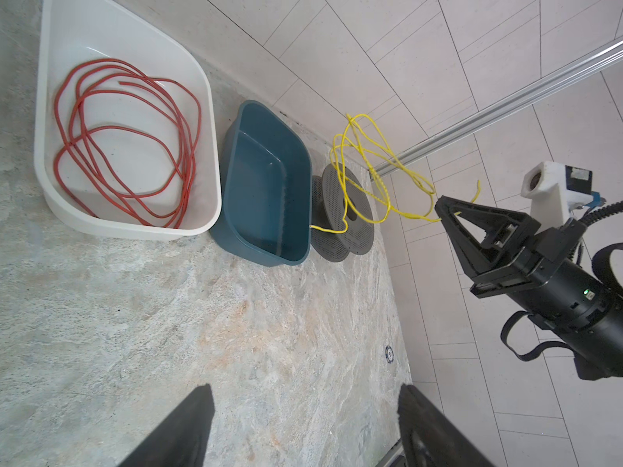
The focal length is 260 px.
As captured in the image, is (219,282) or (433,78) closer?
(219,282)

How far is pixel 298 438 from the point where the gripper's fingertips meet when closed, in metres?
0.38

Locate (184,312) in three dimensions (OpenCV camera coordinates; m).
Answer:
(-0.158, 0.092, 0.314)

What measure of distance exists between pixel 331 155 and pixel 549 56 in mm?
515

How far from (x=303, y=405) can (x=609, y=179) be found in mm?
785

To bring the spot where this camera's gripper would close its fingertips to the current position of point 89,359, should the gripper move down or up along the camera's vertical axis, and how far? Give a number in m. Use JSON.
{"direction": "down", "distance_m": 0.056}

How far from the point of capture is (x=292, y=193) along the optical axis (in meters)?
0.50

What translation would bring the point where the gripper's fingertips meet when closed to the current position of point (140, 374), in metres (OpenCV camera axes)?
(-0.177, 0.083, 0.171)

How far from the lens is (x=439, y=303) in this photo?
0.78 m

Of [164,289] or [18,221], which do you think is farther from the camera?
[164,289]

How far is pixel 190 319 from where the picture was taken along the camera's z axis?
0.32 m

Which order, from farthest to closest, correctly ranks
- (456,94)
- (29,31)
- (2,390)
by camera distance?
(456,94) → (29,31) → (2,390)

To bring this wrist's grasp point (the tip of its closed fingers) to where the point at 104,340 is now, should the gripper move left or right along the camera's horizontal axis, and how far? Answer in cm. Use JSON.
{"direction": "left", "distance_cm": 20.3}

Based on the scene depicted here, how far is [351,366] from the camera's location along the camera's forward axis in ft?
1.76

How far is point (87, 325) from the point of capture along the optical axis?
0.796 feet

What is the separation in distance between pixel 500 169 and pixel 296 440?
2.550 ft

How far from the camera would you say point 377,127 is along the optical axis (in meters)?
0.74

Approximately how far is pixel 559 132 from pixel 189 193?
0.84 m

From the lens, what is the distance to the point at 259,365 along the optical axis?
14.67 inches

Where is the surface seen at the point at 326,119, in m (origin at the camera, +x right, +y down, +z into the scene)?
(0.036, -0.271, 0.688)

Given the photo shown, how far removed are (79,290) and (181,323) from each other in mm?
106

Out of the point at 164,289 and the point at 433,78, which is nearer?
the point at 164,289

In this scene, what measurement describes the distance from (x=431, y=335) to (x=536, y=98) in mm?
642

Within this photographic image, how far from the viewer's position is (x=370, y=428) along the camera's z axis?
524 millimetres

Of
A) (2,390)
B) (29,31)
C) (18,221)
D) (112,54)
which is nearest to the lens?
(2,390)

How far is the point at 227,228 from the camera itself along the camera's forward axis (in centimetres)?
33.1

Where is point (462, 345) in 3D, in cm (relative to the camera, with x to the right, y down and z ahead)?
(42.1, 29.4, 72.3)
